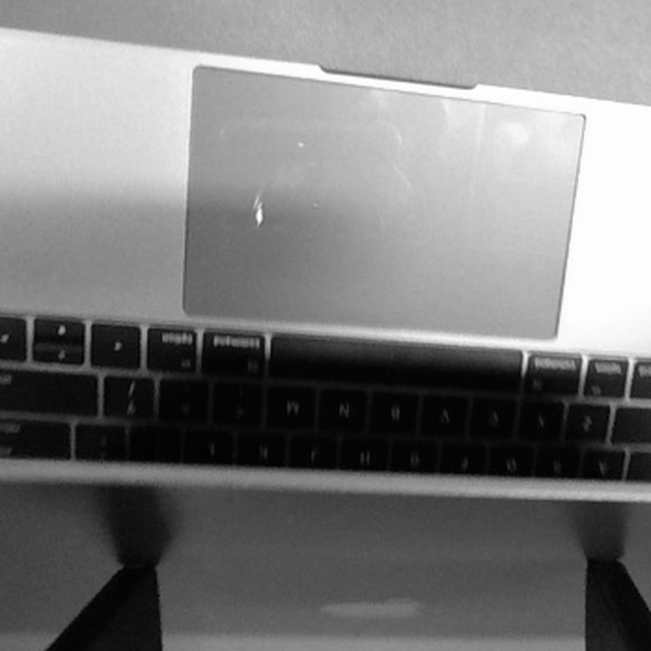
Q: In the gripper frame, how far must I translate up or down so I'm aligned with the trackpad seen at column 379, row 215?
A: Roughly 3.4 in up.
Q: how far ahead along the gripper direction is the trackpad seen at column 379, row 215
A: Still 3.8 in.
